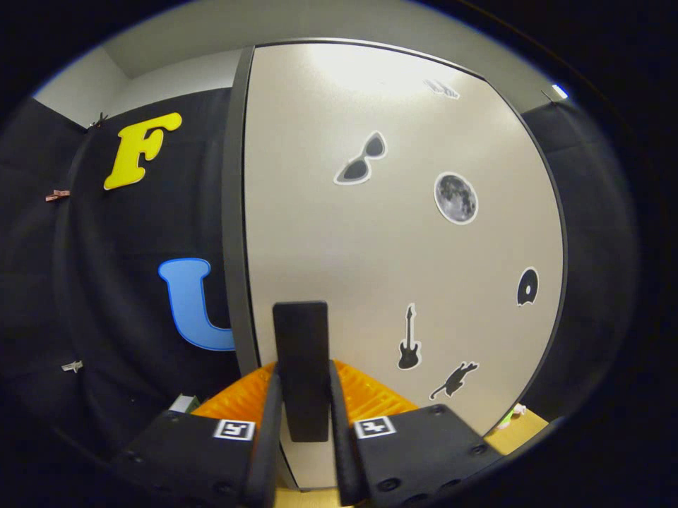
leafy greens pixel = Not found.
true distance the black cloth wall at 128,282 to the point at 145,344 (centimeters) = 21
